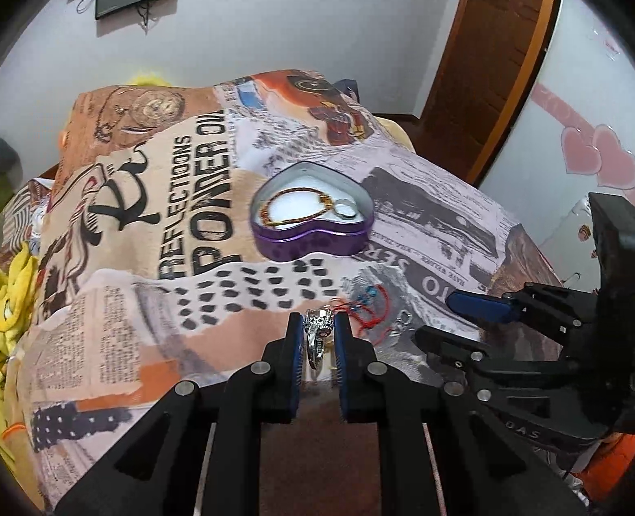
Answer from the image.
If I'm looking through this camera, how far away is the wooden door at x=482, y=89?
Around 117.6 cm.
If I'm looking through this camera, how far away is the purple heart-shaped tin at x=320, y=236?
Around 18.9 cm.
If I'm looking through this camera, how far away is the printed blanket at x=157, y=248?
Around 17.8 cm.
